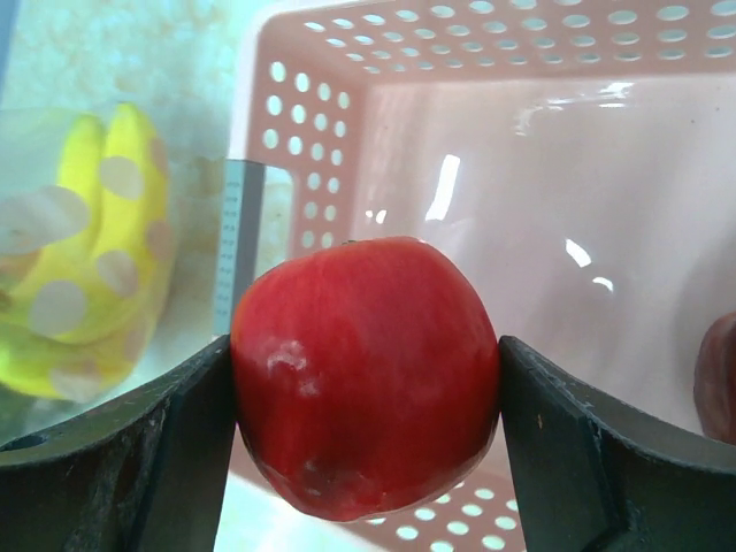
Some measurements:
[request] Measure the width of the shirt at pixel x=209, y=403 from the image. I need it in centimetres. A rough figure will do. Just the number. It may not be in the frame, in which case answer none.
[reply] none
